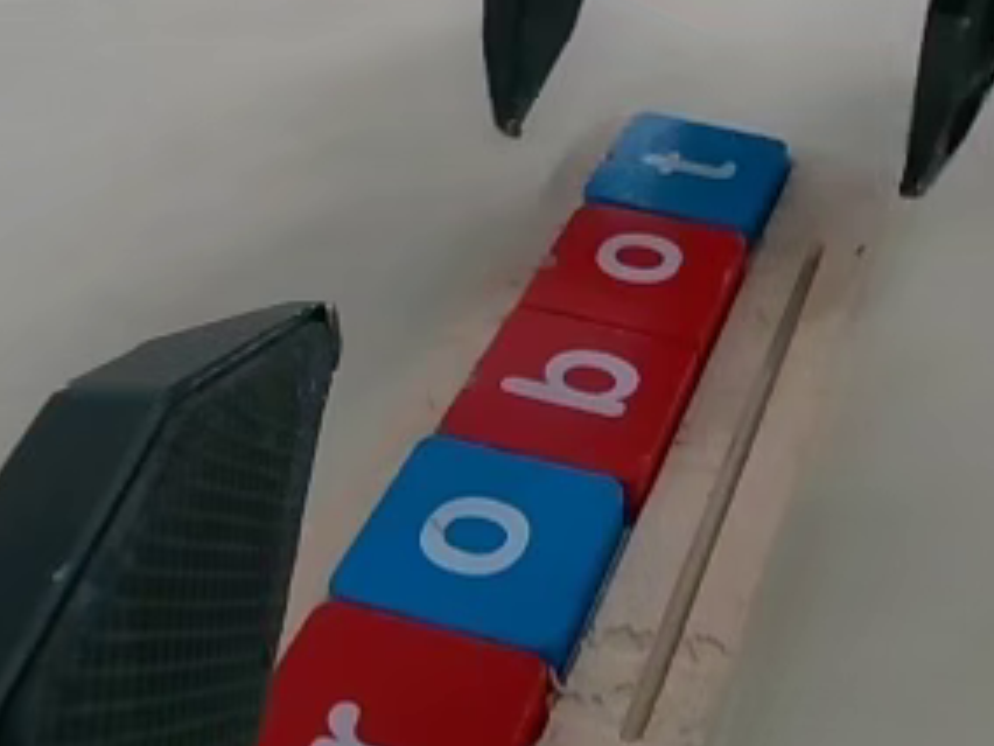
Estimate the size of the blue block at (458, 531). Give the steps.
True size: about 2.9 cm
Opposite edges: (379, 505), (601, 580)
Apparent size = sqrt((601 - 379)^2 + (580 - 505)^2) = 234 px
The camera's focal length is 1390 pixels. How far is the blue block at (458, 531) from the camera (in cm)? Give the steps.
Depth = focal length * true size / apparent size = 1390 * 2.9 / 234 = 17.2 cm
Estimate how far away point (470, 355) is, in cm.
22.9
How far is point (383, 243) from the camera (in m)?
0.245
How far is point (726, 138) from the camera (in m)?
0.233
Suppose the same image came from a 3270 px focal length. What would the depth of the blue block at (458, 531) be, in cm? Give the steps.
Depth = focal length * true size / apparent size = 3270 * 2.9 / 234 = 40.5 cm
